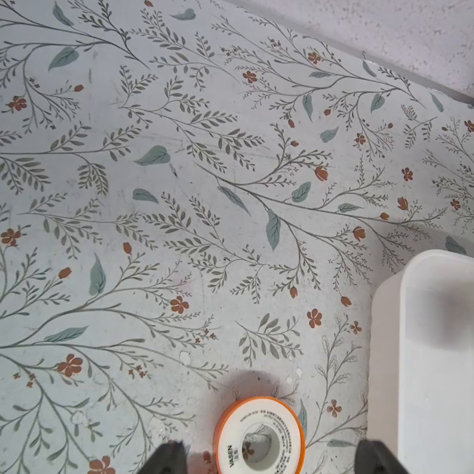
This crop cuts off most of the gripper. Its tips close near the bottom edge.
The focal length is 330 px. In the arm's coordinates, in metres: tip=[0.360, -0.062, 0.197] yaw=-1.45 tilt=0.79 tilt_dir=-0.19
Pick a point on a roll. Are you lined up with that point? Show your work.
Roll: at (258, 433)
Going straight down, the gripper lands at: (209, 402)
Error right in the picture ≈ 0.039 m
Error up in the picture ≈ -0.023 m
Picture right, in the arm's axes = (cos(yaw), sin(yaw)) = (cos(-1.45), sin(-1.45)) = (0.121, -0.993)
Picture up, in the arm's axes = (-sin(yaw), cos(yaw)) = (0.993, 0.121)
Move = error right × picture right + error up × picture up = 0.039 × (0.121, -0.993) + (-0.023) × (0.993, 0.121) = (-0.018, -0.042) m
Goal = tip + move = (0.360, -0.062) + (-0.018, -0.042) = (0.342, -0.104) m
Length of the move = √((-0.018)² + (-0.042)²) = 0.046 m
Lined up (within 0.02 m)? 0.046 ≥ 0.02, so no
